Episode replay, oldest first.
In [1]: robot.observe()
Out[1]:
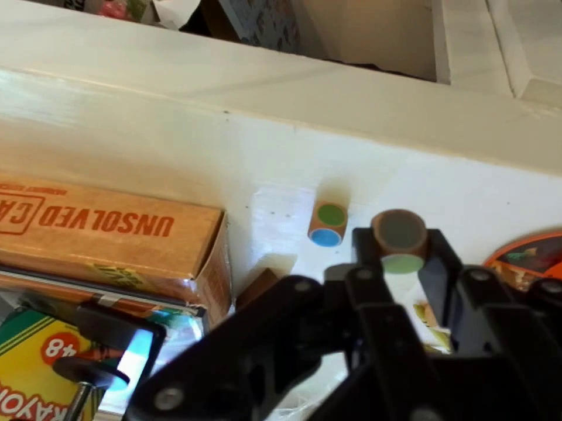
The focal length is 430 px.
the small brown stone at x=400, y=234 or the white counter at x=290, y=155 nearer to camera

The small brown stone

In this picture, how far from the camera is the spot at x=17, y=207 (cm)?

26.4 cm

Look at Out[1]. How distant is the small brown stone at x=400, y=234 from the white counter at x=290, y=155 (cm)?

9.0 cm

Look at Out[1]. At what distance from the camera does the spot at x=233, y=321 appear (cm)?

10.6 cm

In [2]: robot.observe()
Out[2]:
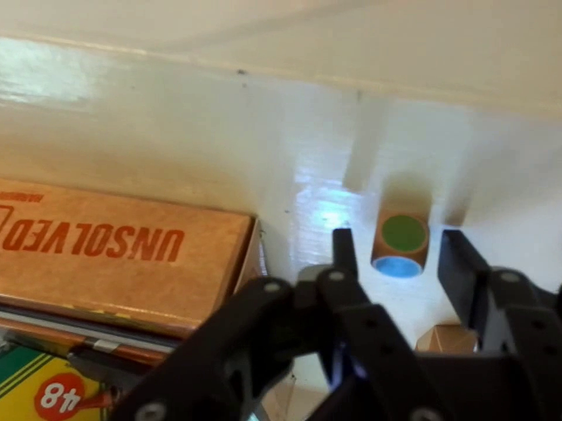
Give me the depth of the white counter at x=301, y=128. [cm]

13.8 cm

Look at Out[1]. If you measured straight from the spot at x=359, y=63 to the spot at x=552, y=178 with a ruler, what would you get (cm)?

43.1 cm

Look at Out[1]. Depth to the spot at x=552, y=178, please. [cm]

20.3 cm

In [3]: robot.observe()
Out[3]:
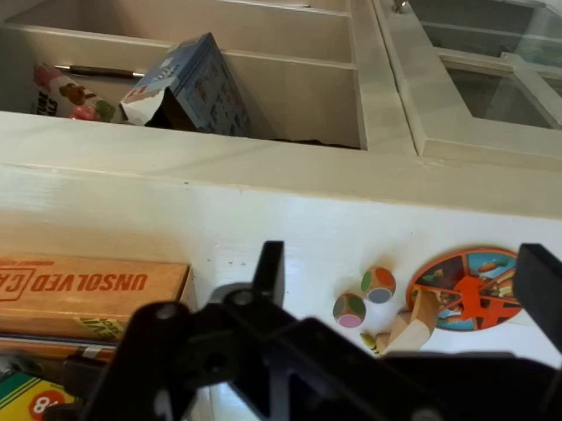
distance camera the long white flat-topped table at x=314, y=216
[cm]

28.8 cm

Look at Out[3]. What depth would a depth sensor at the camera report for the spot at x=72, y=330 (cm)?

30.3 cm

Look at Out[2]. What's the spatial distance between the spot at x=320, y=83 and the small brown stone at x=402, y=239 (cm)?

6.6 cm

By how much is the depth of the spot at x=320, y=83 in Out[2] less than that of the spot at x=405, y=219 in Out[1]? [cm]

3.7 cm

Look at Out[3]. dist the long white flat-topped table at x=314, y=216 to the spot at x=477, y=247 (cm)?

11.8 cm

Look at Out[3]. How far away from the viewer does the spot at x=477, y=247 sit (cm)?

29.3 cm

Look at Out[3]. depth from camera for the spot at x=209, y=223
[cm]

30.1 cm

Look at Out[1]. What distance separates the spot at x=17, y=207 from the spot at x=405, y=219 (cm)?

22.6 cm

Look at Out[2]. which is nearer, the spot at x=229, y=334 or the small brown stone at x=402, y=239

The spot at x=229, y=334

